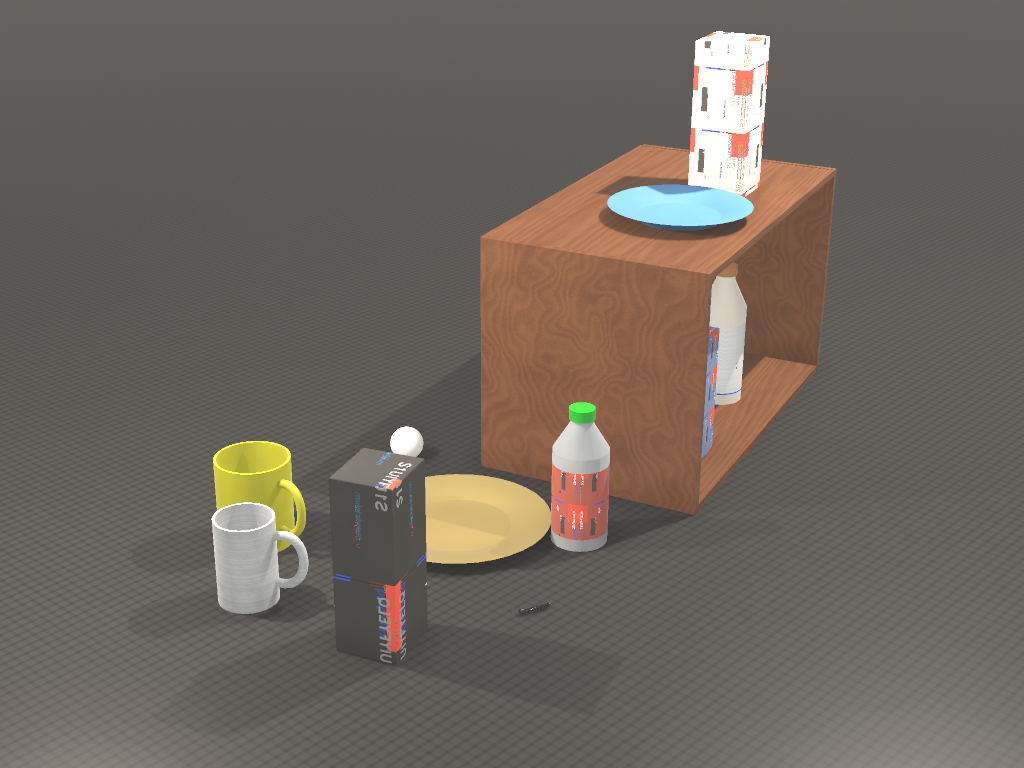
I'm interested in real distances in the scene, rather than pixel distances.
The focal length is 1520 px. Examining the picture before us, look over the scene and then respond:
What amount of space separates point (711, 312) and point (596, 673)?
0.69 metres

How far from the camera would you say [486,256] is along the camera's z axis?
1.84m

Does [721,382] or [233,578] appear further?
[721,382]

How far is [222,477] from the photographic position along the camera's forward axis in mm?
1712

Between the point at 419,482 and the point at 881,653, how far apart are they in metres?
0.51

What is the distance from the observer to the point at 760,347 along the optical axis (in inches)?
89.87

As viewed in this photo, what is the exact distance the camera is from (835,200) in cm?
309.0

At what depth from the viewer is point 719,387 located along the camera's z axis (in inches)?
83.03

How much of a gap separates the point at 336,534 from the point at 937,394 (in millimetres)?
1041

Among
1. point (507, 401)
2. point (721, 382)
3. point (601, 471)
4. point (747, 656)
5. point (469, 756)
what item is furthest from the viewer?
point (721, 382)

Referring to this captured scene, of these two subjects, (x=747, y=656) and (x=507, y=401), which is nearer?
(x=747, y=656)

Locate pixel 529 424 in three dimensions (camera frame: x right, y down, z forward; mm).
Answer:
(22, 51, 1902)

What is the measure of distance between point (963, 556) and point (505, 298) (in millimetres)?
615

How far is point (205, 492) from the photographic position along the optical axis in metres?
1.89

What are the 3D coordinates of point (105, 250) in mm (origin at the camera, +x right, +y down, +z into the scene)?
(-737, -242, 2763)

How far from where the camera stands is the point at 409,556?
152.6cm

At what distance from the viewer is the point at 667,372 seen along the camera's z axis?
1787 mm

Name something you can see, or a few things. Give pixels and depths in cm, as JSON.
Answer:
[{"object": "plate", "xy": [480, 518], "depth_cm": 181.9}, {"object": "bottle", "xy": [730, 334], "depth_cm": 207.9}]
